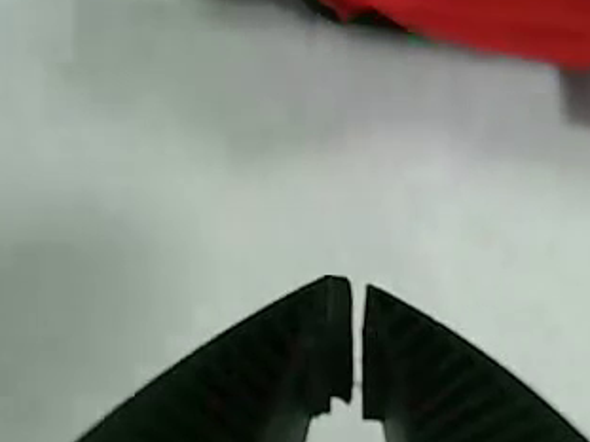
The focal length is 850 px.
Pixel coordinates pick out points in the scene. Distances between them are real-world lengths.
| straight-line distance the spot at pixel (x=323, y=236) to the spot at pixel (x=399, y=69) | 1.7 inches |
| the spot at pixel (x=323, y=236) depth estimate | 7.5 inches |
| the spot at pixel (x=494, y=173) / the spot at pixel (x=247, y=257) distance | 2.4 inches |
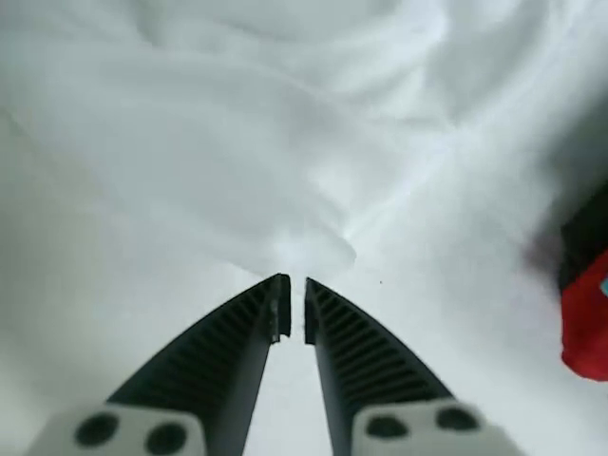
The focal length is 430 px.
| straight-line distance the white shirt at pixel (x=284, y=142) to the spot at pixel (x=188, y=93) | 1.4 inches |
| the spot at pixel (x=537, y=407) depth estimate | 7.5 inches |
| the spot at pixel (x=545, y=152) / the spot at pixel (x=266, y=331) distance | 4.3 inches |
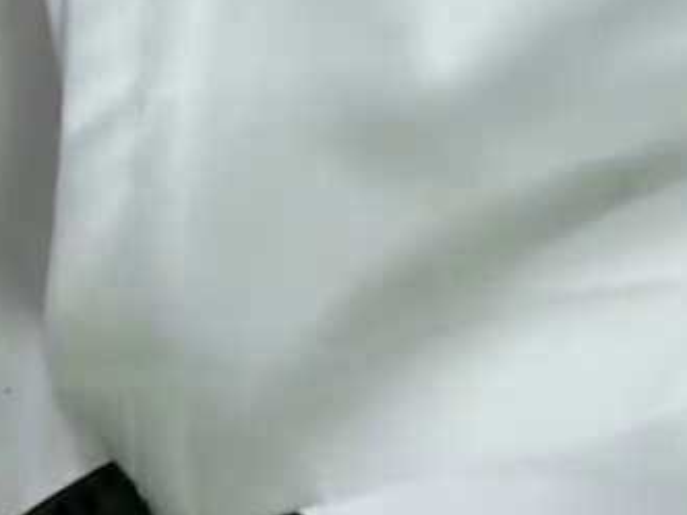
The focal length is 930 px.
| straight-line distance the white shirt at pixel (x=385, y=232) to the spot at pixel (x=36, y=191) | 2.3 inches |
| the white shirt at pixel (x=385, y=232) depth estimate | 5.9 inches |
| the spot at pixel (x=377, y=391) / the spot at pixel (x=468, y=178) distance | 1.4 inches |
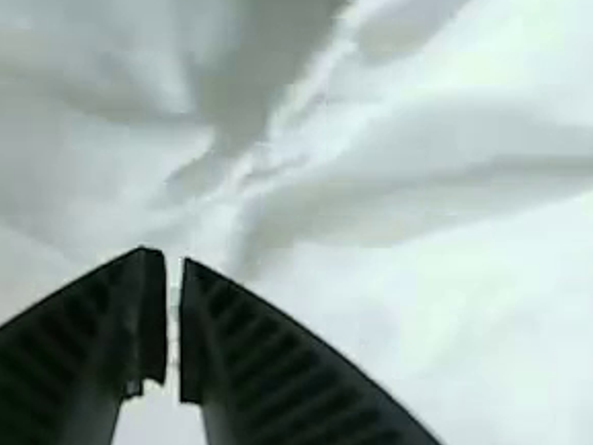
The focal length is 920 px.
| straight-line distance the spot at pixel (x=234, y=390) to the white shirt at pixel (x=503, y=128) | 3.2 inches |
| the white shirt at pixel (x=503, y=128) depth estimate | 6.5 inches |
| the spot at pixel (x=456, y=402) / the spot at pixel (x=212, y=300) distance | 3.4 inches |
